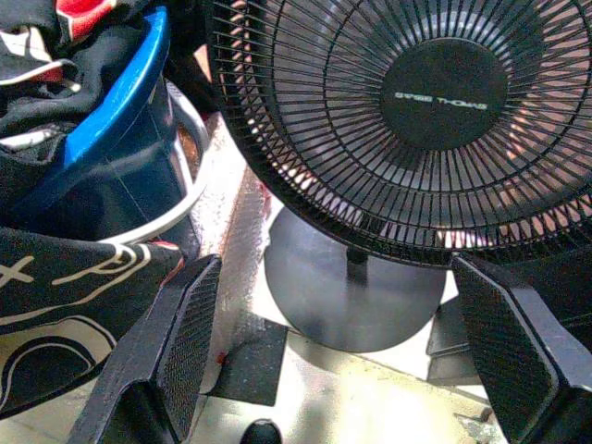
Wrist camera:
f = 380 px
[INFO] shallower of pixel (227, 254) and pixel (132, 254): pixel (132, 254)
[INFO] pixel (161, 170) depth value: 0.245 m
[INFO] range pixel (451, 68) to pixel (227, 254): 0.328 m
[INFO] camera range to pixel (43, 80): 0.175 m
[INFO] pixel (168, 102) distance from viewpoint: 0.243 m
[INFO] camera depth of pixel (451, 68): 0.224 m
[INFO] pixel (137, 188) range from camera: 0.228 m
[INFO] distance between pixel (161, 170) and pixel (137, 188): 0.023 m
